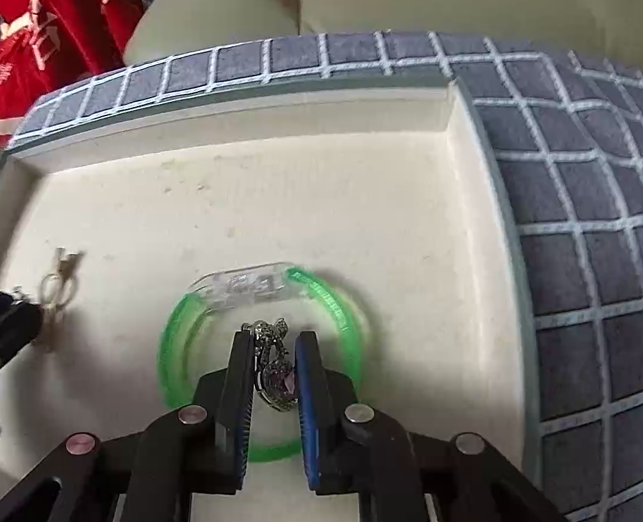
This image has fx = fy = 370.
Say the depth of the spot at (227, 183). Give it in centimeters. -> 17.4 cm, roughly.
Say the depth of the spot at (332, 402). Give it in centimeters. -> 8.2 cm, roughly.
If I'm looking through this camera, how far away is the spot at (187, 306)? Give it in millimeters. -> It's 141 mm away.
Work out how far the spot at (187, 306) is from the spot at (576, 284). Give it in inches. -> About 6.7 in apart.
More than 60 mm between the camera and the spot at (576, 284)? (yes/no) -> Yes.
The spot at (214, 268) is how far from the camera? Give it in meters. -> Estimated at 0.154 m.
